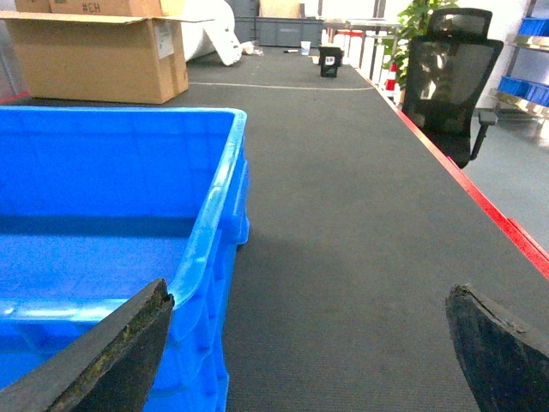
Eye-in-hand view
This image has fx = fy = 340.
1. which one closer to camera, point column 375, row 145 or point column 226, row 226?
Point column 226, row 226.
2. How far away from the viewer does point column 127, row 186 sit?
47.4 cm.
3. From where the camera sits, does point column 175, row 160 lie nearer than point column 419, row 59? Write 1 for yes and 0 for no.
1
